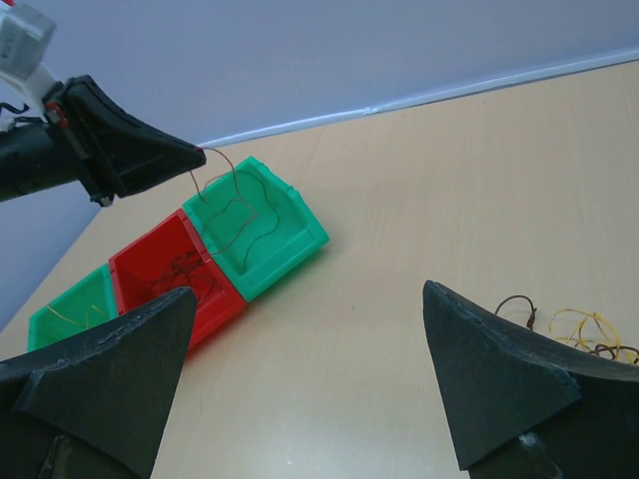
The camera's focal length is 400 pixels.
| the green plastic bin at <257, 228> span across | 120 millimetres |
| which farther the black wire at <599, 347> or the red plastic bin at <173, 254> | The red plastic bin |
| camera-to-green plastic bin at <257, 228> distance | 569 millimetres |
